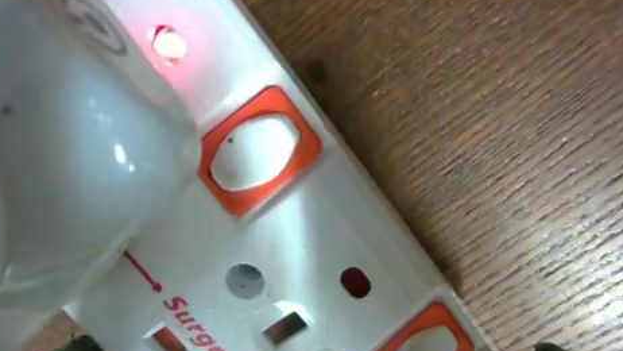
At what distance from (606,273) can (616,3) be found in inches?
2.48

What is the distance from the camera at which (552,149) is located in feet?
0.33

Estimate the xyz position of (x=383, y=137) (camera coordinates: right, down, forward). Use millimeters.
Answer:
(17, -9, 102)

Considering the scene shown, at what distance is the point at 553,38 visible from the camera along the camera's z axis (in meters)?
0.10

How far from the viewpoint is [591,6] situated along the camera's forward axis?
9.4 centimetres

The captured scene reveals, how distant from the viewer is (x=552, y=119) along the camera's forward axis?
9.9 cm

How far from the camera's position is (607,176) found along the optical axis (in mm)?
101

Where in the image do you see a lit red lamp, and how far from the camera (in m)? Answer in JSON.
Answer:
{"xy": [169, 43], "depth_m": 0.077}

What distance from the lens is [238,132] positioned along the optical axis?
7.9 centimetres

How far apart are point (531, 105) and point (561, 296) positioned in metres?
0.05

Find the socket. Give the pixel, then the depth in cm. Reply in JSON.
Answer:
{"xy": [285, 299], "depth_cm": 8.4}

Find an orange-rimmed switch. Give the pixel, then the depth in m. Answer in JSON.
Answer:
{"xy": [254, 150], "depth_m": 0.079}

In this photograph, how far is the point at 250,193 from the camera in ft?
0.26

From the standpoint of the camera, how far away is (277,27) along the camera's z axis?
9.8cm

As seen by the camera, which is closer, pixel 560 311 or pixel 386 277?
pixel 386 277

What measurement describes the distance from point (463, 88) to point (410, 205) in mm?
29

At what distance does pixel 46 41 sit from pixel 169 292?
0.175 feet

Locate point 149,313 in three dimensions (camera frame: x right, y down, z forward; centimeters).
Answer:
(-3.3, 2.8, 8.7)

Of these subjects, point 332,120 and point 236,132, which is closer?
point 236,132

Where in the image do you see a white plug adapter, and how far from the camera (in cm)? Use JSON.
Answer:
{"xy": [2, 162], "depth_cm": 4.6}
